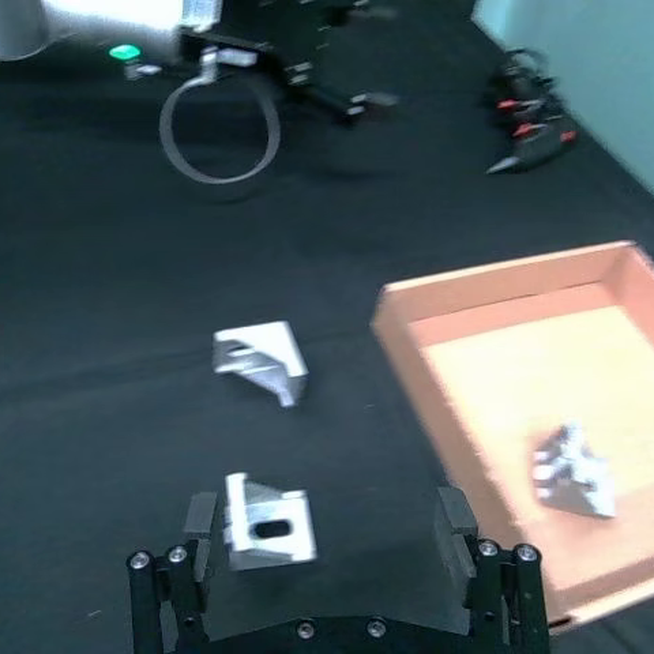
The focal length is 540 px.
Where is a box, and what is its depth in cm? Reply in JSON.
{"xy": [507, 350], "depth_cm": 36.4}
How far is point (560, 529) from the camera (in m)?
0.292
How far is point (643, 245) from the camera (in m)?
0.451
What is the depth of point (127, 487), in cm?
28.2
